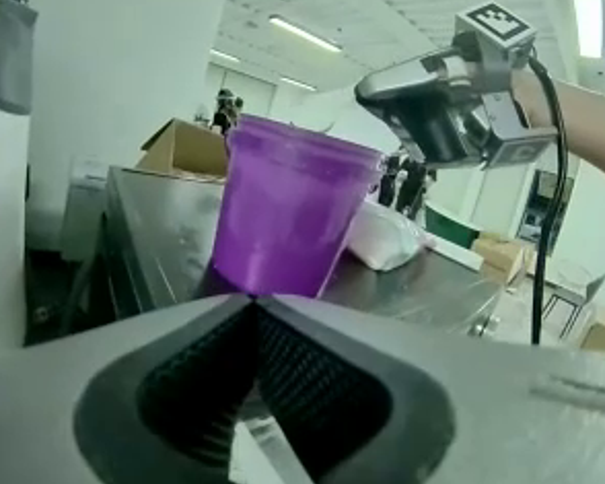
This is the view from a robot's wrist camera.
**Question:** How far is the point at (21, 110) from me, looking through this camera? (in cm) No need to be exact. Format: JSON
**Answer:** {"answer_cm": 21}

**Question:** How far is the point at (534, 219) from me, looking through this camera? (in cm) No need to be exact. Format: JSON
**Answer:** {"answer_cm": 491}

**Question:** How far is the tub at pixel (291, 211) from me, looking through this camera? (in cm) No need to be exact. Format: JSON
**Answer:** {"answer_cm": 28}

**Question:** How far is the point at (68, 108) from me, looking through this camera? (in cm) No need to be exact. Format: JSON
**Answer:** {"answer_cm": 105}

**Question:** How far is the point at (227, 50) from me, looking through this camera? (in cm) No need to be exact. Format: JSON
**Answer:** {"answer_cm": 408}

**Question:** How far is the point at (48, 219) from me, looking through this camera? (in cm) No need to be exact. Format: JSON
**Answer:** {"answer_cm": 126}

